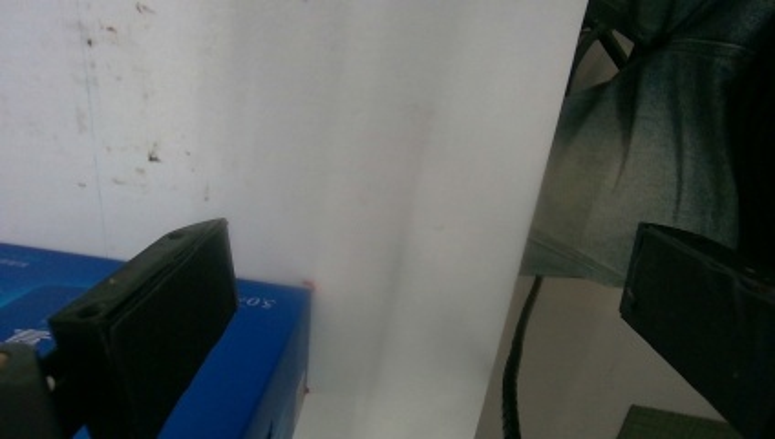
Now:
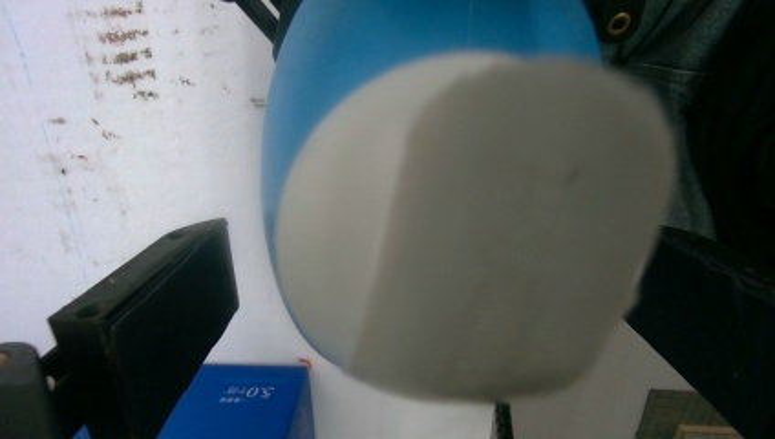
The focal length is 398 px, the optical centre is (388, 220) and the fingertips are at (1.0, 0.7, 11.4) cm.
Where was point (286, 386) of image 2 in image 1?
[287, 302]
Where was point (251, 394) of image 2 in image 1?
[251, 303]
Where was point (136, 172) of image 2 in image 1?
[165, 54]
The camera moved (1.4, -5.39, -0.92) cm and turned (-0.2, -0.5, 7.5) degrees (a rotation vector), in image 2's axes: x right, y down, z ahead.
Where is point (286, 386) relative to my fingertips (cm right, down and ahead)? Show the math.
Same point in image 1: (287, 302)
Lens distortion: small
Without the rotation = (287, 302) rotated by (0.2, 0.5, -7.5) degrees = (302, 313)
Shift in y = 313 - 386 = -73 px
Pixels from centre = 313 - 220 = 93 px
Depth = (focal length · move down - pixels from centre · move ahead) / shift = (398 · (-5.39) - 93 · (-0.92)) / (-73) = (-2145.22 - (-85.56)) / (-73) = -2059.66 / (-73) = 28.2 cm
Right of the camera ≈ -7.3 cm
Down from the camera ≈ 11.9 cm
From the fingertips = (right, down, depth) - fingertips = (-7.3, 11.9, 28.2) - (1.0, 0.7, 11.4) = (-8.3, 11.2, 16.8) cm
Between the fingers? no
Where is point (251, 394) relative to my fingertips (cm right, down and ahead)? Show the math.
Same point in image 1: (251, 303)
Lens distortion: small
Without the rotation = (251, 303) rotated by (0.2, 0.5, -7.5) degrees = (267, 318)
Shift in y = 318 - 394 = -76 px
Pixels from centre = 318 - 220 = 98 px
Depth = (focal length · move down - pixels from centre · move ahead) / shift = (398 · (-5.39) - 98 · (-0.92)) / (-76) = (-2145.22 - (-90.16)) / (-76) = -2055.06 / (-76) = 27.0 cm
Right of the camera = (x - centre x) · depth / focal length = (251 - 388) · 27.0 / 398 = -9.3 cm
Down from the camera = (y - centre y) · depth / focal length = (394 - 220) · 27.0 / 398 = 11.8 cm
From the fingertips = (right, down, depth) - fingertips = (-9.3, 11.8, 27.0) - (1.0, 0.7, 11.4) = (-10.3, 11.1, 15.6) cm
Between the fingers? no
